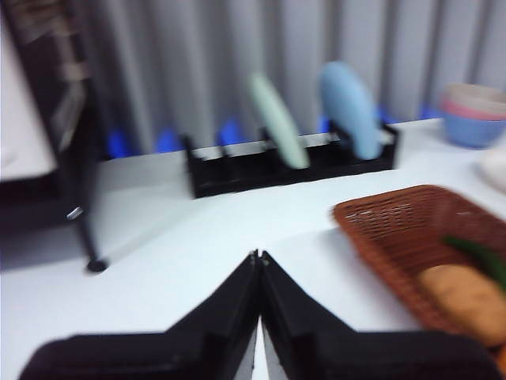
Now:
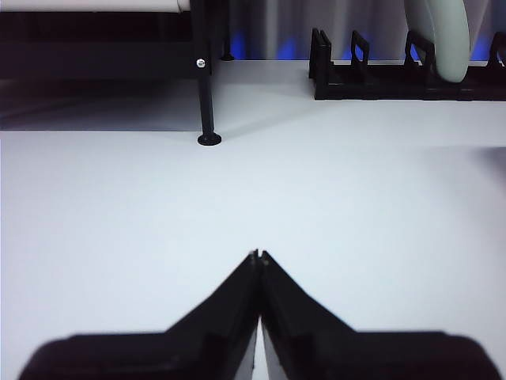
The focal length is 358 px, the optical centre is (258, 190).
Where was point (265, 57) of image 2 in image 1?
[144, 152]
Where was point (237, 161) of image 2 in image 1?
[125, 286]
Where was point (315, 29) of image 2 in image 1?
[183, 134]
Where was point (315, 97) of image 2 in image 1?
[195, 195]
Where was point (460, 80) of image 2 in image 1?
[303, 167]
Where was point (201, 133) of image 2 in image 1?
[87, 259]
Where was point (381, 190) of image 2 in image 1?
hidden
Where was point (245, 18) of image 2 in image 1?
[119, 120]
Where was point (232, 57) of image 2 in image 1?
[112, 155]
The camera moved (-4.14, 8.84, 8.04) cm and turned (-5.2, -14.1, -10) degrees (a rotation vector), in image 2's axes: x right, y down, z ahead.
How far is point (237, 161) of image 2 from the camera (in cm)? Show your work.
In image 1: (125, 286)
Lens distortion: small
Corrected for the turn = (125, 286) rotated by (5.2, 14.1, 10) degrees = (209, 232)
Shift in y = 232 - 161 = 71 px
Pixels from centre = 232 - 190 = 42 px
Depth = (focal length * move down - pixels from centre * move ahead) / shift = (358 * 8.84 - 42 * 8.04) / 71 = (3164.72 - 337.68) / 71 = 2827.04 / 71 = 39.8 cm
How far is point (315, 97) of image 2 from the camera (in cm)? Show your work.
In image 1: (195, 195)
Lens distortion: small
Corrected for the turn = (195, 195) rotated by (5.2, 14.1, 10) degrees = (286, 159)
Shift in y = 159 - 97 = 62 px
Pixels from centre = 159 - 190 = -31 px
Depth = (focal length * move down - pixels from centre * move ahead) / shift = (358 * 8.84 - (-31) * 8.04) / 62 = (3164.72 - (-249.24)) / 62 = 3413.96 / 62 = 55.1 cm
